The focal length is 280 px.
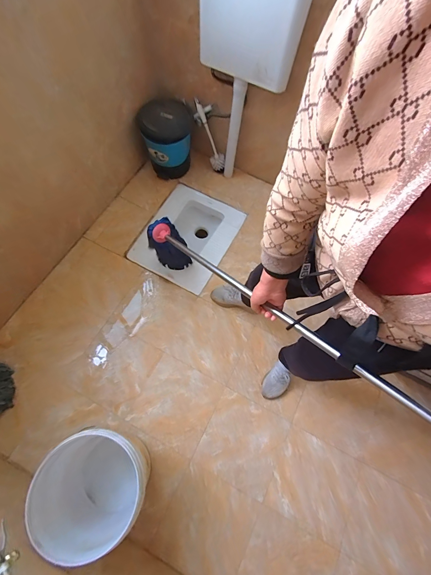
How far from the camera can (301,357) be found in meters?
0.893

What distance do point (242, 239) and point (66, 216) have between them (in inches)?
32.84

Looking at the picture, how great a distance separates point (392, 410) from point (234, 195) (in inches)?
48.13

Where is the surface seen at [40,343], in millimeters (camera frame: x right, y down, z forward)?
(-727, 233, 1152)

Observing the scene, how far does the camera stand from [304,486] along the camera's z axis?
3.351 feet

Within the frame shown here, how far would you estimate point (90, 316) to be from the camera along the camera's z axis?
1.226 m

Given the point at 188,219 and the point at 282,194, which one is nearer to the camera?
the point at 282,194

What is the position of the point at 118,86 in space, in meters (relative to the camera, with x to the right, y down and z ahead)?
(-0.383, -0.797, 1.096)

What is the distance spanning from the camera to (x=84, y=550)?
67.8 cm

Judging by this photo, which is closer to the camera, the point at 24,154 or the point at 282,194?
the point at 282,194

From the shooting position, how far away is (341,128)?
215 mm

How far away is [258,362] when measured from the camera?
1186 millimetres

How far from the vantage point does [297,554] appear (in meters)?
0.918

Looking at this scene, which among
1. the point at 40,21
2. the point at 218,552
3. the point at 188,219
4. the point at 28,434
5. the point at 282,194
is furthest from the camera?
the point at 188,219

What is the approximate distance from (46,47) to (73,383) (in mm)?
1150

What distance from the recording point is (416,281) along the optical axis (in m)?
0.242

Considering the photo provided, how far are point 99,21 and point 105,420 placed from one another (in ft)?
4.565

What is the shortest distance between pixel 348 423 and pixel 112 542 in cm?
89.6

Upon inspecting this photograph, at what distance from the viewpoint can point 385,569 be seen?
0.929 m

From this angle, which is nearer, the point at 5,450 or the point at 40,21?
the point at 40,21

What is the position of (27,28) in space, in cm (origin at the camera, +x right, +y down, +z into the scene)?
(-53.2, -73.1, 78.2)

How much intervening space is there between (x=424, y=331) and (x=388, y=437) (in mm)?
1083

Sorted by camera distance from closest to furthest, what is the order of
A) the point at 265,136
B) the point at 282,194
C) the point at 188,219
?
the point at 282,194 → the point at 265,136 → the point at 188,219
